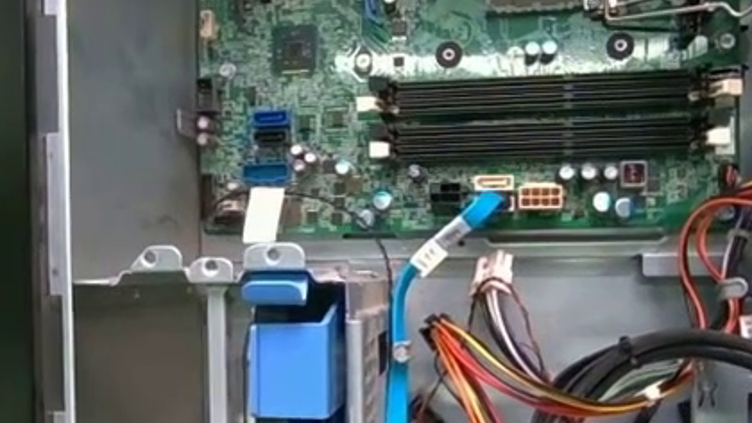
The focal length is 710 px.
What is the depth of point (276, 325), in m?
0.19
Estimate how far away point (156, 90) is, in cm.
30.3
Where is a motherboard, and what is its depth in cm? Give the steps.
Pixel: (435, 27)
Edge pixels: (201, 44), (743, 44)
Span in the image = 743 - 201 = 542 px
True span ≈ 24.4 cm
Depth = focal length · true span / span in the image = 710 · 24.4 / 542 = 32.0 cm
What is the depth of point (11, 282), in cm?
18.9
